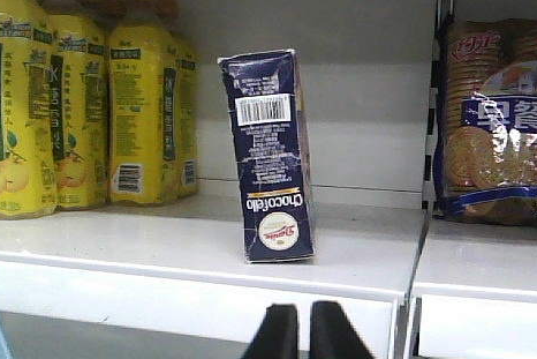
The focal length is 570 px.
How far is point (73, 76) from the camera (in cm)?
50.1
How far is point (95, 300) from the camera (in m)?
0.321
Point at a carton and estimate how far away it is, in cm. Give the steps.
Location: (272, 151)
Edges: (256, 53), (285, 261)
Apparent size = sqrt((285 - 256)^2 + (261 - 53)^2) = 210 px
Physical size ≈ 12.0 cm
Distance = focal length * physical size / apparent size = 570 * 12.0 / 210 = 32.6 cm
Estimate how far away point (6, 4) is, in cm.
43.8
